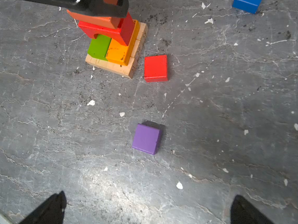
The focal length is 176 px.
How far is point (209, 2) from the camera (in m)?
0.245
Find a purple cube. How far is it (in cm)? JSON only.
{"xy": [147, 139], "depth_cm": 21.6}
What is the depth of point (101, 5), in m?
0.133
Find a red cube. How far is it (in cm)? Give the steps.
Location: (156, 68)
Edge pixels: (144, 68), (167, 68)
Apparent size = 167 - 144 = 23 px
Physical size ~ 3.1 cm
Depth = focal length * physical size / apparent size = 176 * 3.1 / 23 = 23.7 cm
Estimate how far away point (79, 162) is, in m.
0.248
